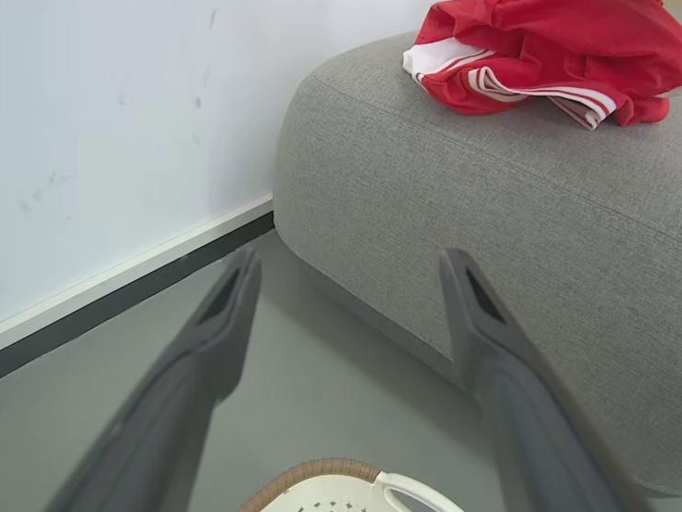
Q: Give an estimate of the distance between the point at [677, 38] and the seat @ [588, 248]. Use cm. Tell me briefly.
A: Straight-line distance, the point at [677, 38] to the seat @ [588, 248]: 17.3 cm.
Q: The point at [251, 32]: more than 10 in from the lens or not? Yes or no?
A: yes
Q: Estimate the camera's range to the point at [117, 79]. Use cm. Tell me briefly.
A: The z-distance from the camera to the point at [117, 79] is 45.4 cm.
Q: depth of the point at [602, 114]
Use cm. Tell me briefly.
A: The point at [602, 114] is at a depth of 33.8 cm.
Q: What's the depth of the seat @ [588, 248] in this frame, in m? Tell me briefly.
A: Relative to the camera, the seat @ [588, 248] sits at a depth of 0.342 m.
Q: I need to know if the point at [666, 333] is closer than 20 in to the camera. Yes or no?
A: yes
